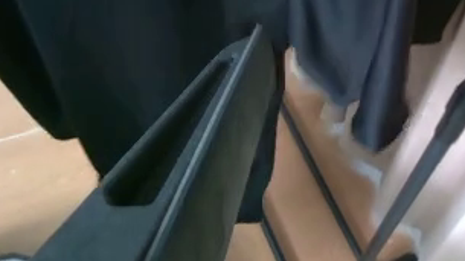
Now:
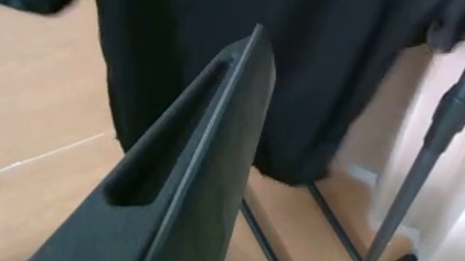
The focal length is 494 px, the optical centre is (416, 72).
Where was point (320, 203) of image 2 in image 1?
[325, 194]
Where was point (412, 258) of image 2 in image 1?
[412, 258]
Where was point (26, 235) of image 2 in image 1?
[39, 200]
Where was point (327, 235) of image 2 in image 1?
[329, 227]
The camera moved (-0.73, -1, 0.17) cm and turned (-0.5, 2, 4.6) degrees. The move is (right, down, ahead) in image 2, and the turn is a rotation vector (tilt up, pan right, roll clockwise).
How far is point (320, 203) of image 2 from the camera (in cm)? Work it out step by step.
Match in image 1: (325, 194)
Lens distortion: small
Without the rotation = (325, 194) rotated by (0.5, -2, -4.6) degrees = (317, 198)
Disparity in y = 198 - 203 = -5 px, too small to triangulate
Depth by eye: about 119.6 cm
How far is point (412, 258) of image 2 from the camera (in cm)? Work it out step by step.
Match in image 1: (412, 258)
Lens distortion: small
Without the rotation = (412, 258) rotated by (0.5, -2, -4.6) degrees = (410, 254)
Disparity in y = 254 - 258 = -4 px, too small to triangulate
Depth by eye: about 118.7 cm
